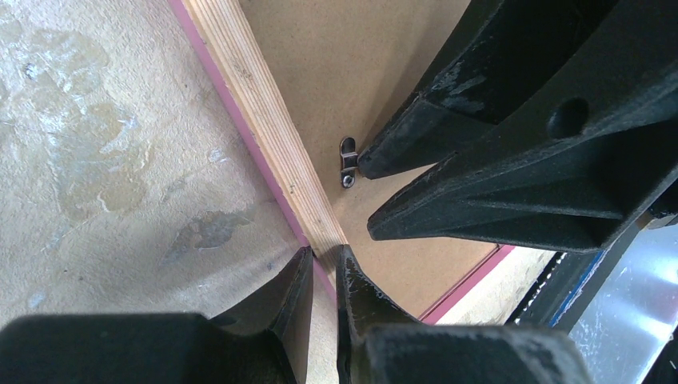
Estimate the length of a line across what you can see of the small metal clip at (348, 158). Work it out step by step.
Physical size ≈ 2.3 cm
Opposite edges: (348, 137), (348, 187)
Size in the image = 187 - 137 = 50 px
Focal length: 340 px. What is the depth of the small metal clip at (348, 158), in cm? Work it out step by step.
Distance = focal length × physical size / size in the image = 340 × 2.3 / 50 = 15.6 cm
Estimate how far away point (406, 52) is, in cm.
15.1
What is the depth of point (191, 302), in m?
0.142
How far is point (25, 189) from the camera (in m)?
0.103
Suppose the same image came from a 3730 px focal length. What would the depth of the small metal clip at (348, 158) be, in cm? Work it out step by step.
Distance = focal length × physical size / size in the image = 3730 × 2.3 / 50 = 171.6 cm
